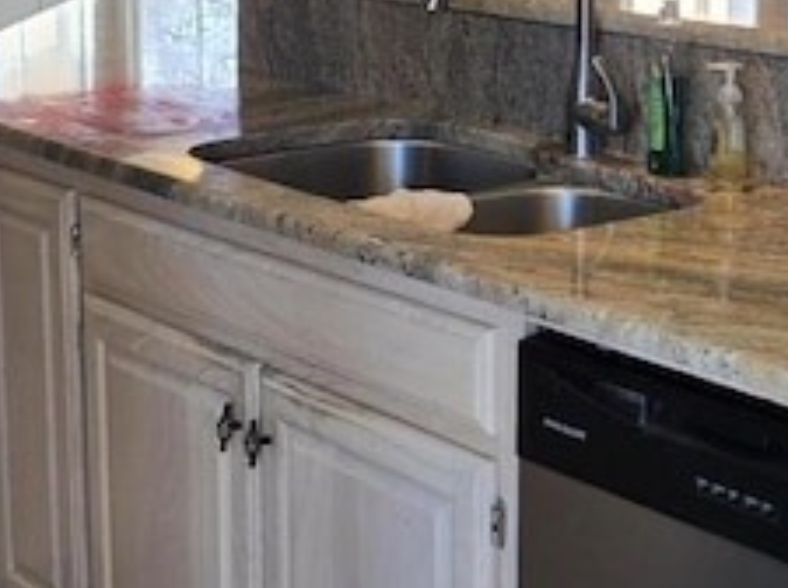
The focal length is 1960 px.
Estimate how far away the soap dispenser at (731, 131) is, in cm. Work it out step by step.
Endpoints: (729, 60), (729, 186)
Actual size: about 16.7 cm
Size in pixels = 186 - 60 = 126 px
Distance = focal length * actual size / size in pixels = 1960 * 16.7 / 126 = 259.8 cm
